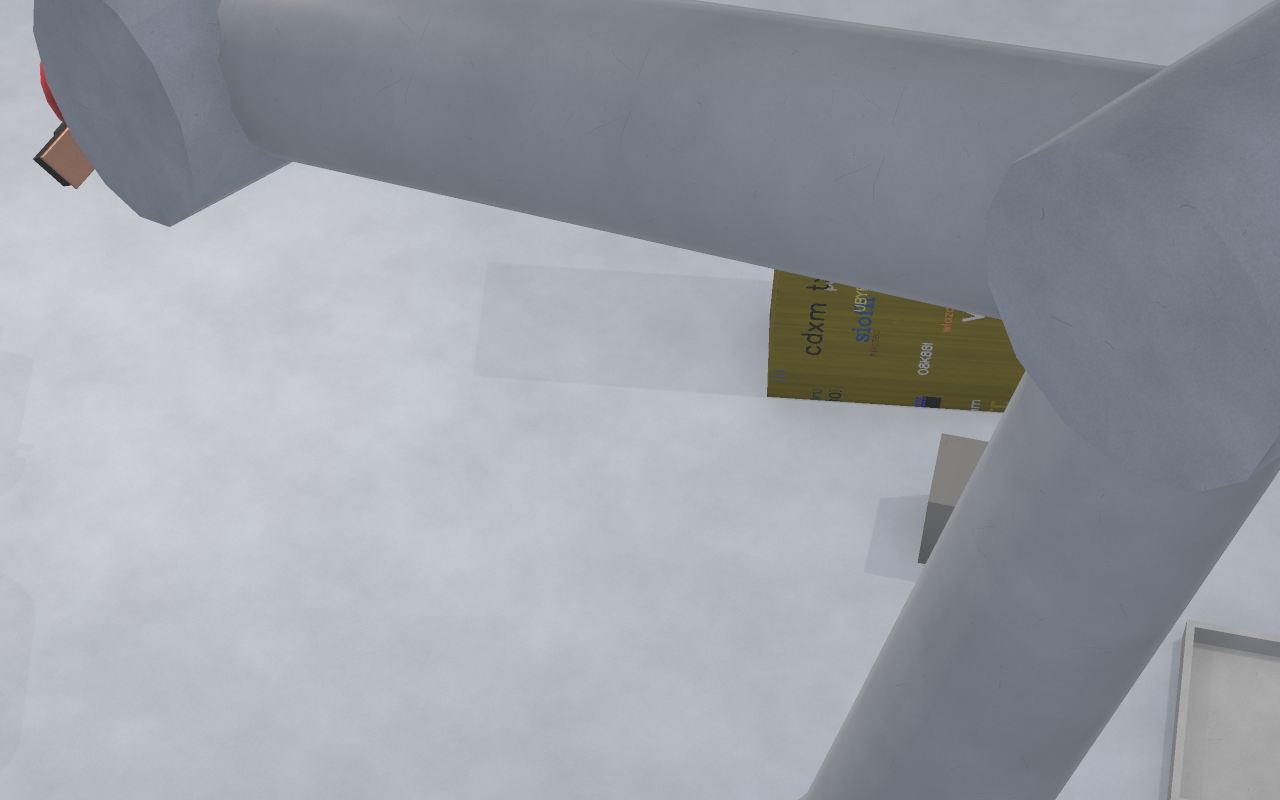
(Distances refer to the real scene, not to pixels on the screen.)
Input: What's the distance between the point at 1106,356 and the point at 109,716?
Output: 0.74 metres.
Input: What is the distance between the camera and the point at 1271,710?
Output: 1.43 metres.
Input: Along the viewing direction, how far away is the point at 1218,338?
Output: 0.75 metres.
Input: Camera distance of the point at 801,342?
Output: 1.53 metres.
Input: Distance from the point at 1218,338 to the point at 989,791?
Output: 0.30 metres.
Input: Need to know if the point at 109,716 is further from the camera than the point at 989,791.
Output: Yes.
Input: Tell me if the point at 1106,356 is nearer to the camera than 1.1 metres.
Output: Yes.
